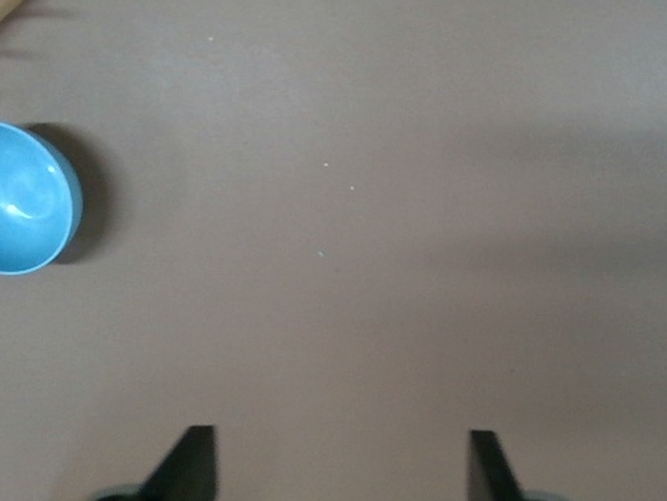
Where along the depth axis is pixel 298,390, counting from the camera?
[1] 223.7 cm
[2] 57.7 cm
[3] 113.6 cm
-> 2
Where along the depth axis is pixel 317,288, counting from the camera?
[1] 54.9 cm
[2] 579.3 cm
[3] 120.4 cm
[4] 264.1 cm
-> 1
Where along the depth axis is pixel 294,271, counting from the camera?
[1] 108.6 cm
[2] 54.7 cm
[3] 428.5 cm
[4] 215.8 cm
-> 2
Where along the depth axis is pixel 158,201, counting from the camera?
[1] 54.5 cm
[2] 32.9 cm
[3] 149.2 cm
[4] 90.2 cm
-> 1
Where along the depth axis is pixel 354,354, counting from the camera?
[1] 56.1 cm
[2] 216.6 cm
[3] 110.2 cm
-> 1
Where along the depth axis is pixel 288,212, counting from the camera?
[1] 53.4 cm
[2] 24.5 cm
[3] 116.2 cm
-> 1
